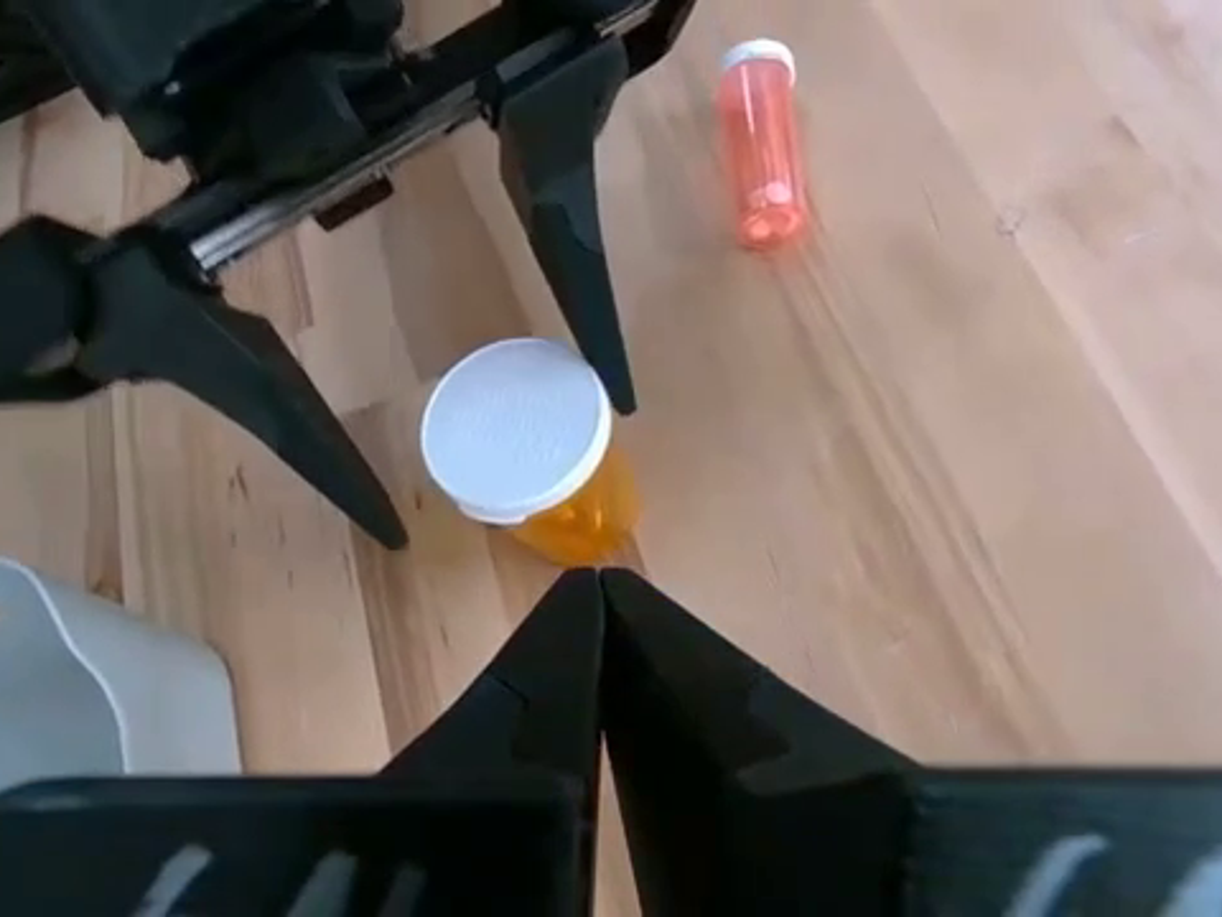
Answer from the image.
[request] For the white cap near (x=520, y=416), the stationary target, which direction must the bottle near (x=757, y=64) be moved horizontally in the image?
(A) right
(B) left
[reply] B
[request] For grasp planning: is the width of the white cap near (x=520, y=416) more than 2.9 inches?
(A) Yes
(B) No
[reply] B
[request] Using the white cap near (x=520, y=416) as the anchor, which vertical direction in the image is the bottle? Select up or down.
(A) up
(B) down
[reply] A
